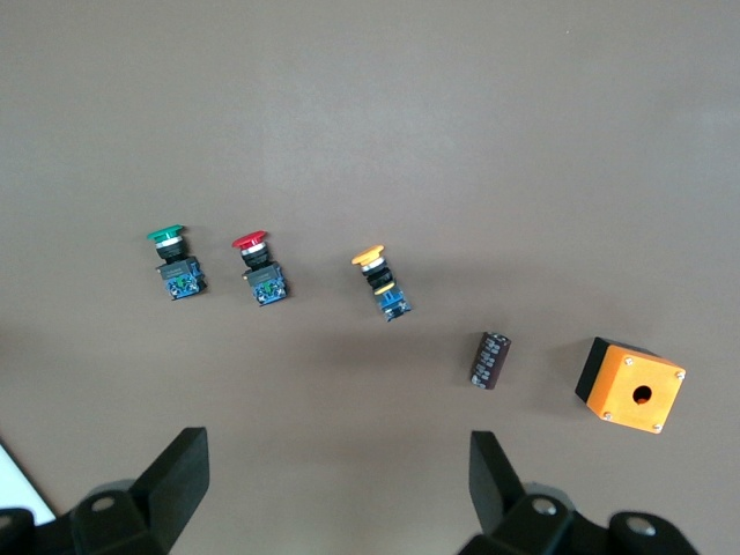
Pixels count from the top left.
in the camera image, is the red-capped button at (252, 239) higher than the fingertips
Yes.

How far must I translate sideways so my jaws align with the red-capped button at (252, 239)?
Left by 11.5 centimetres.

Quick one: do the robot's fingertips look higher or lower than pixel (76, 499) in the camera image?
Higher.

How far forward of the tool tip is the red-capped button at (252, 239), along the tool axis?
32.6 centimetres.

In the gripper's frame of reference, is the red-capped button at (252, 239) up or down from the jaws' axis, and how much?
Up by 6.5 centimetres.

